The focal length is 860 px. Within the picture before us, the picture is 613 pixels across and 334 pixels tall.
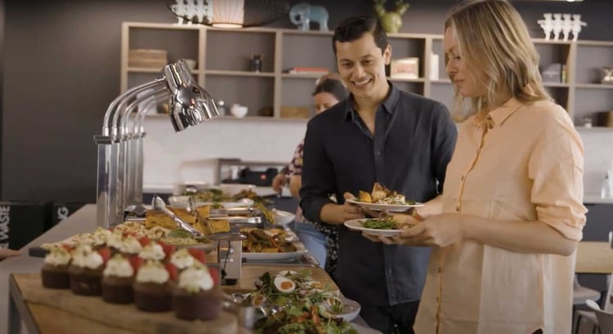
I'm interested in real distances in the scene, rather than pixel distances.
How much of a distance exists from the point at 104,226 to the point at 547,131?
148 centimetres

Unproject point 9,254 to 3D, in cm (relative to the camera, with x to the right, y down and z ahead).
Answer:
(-90, 26, 259)

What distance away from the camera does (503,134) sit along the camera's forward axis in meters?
2.18

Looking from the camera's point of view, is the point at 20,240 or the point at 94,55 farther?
the point at 94,55

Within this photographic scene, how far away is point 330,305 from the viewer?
2.09 meters

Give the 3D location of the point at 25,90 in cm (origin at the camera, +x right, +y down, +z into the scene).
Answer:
(-250, -68, 764)

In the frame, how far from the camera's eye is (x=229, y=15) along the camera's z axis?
3760mm

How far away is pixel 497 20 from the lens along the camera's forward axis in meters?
2.15

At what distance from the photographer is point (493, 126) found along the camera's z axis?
2.23 metres

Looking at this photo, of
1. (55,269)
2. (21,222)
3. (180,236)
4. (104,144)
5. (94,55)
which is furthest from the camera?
(94,55)

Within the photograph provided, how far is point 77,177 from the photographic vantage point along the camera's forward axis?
7715 millimetres

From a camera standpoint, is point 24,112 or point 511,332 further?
point 24,112

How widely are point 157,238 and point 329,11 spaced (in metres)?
5.87

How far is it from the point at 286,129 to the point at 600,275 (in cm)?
297

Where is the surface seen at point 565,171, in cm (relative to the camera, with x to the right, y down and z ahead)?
(62, 1, 205)

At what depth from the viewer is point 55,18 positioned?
760 cm

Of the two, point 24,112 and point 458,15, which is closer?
point 458,15

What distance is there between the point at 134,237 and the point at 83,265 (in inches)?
8.7

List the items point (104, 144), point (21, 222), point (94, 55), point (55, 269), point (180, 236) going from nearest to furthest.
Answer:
1. point (55, 269)
2. point (180, 236)
3. point (104, 144)
4. point (21, 222)
5. point (94, 55)

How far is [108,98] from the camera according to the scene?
7688mm

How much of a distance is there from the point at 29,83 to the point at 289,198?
8.44 feet

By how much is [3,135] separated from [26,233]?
2801mm

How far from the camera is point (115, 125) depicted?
298 cm
